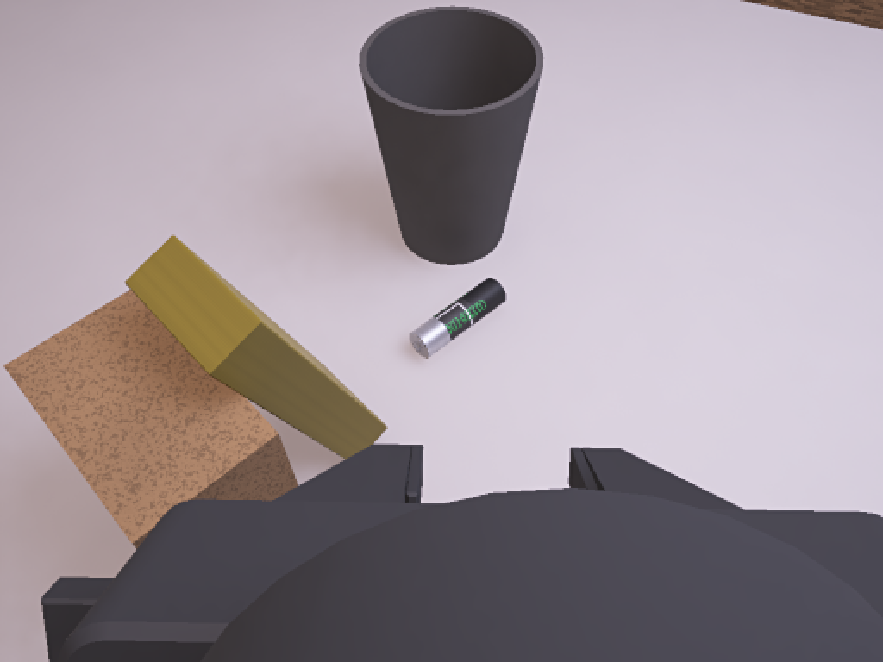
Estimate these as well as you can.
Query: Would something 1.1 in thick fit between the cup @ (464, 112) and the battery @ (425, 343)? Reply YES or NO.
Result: NO
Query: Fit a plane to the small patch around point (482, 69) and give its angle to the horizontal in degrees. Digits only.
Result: 83
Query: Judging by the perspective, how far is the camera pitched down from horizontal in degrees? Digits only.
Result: 53
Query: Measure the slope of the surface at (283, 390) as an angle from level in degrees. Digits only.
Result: 90
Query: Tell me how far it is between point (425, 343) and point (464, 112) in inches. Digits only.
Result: 4.1
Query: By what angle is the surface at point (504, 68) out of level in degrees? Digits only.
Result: 83
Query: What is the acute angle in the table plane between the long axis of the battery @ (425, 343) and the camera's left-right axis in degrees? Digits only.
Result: 42
